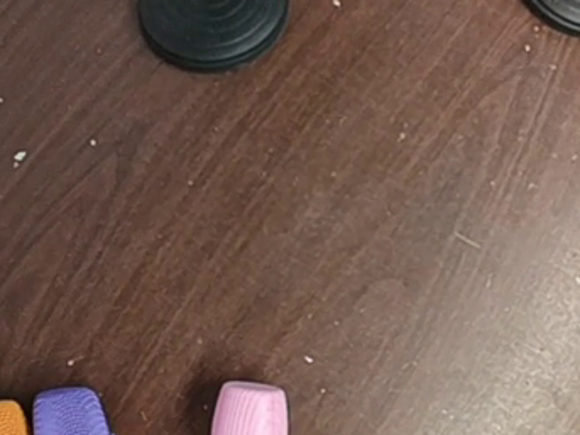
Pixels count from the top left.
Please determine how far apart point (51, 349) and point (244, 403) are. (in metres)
about 0.137 metres

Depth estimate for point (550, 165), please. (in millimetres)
about 378 millimetres

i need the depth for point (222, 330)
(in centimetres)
about 34.9 centimetres

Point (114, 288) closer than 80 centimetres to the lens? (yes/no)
yes

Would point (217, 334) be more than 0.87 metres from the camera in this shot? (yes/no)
no

